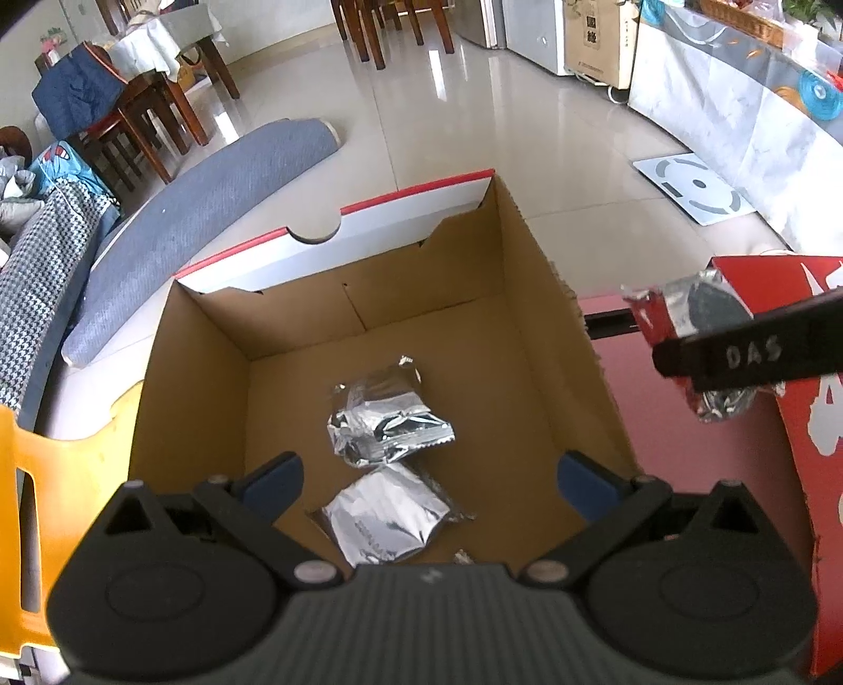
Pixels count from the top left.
Q: If a divider were set up midway between the foil packet seen at <701, 303> and the cardboard shoebox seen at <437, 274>, which compartment would the foil packet seen at <701, 303> end up in, from the camera's view: right or left?
A: right
Q: Would moving the gripper rightward in the image take it from the cardboard shoebox toward the foil packet seen at <701, 303>?
A: yes
